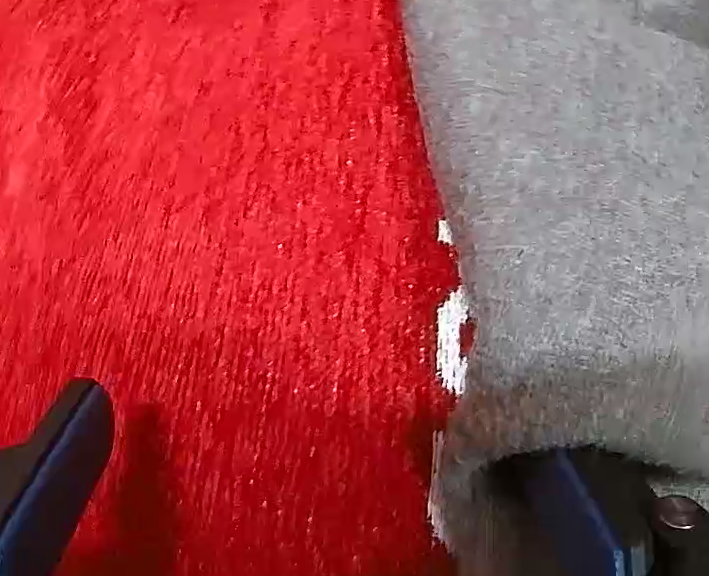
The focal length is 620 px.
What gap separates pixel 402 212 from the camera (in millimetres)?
169

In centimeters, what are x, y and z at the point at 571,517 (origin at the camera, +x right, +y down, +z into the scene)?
(3.5, 3.7, 9.0)

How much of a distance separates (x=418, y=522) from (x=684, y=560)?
81 millimetres

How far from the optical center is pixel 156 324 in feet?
0.540

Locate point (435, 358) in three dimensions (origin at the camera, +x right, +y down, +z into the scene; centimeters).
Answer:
(2.1, 1.8, 15.6)

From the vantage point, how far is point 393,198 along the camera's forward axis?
17.2 cm

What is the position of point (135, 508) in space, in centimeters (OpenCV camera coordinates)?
(-5.6, 5.9, 14.7)

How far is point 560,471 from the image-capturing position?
0.098 m

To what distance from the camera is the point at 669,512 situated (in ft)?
0.264

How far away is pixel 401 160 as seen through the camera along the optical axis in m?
0.175

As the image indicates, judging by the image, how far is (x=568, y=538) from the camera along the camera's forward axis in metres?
0.090

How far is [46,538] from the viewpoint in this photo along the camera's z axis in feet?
0.271

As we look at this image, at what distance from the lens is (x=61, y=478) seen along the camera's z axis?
0.296 feet
